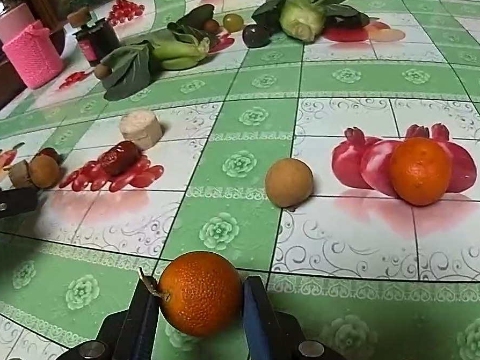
To grab the tan round fruit @ (289, 182) from the side while staying clear of the worktop @ (433, 294), approach from its left or right side, camera's view?
=> Left.
If you rotated this photo by 180 degrees, would the tan round fruit @ (289, 182) be the higher of the two, compared with the worktop @ (433, 294)?
=> No.
Seen from the reverse side of a transparent slide of this photo, which side of the worktop @ (433, 294) is the tan round fruit @ (289, 182) on: right or left?
=> Right.
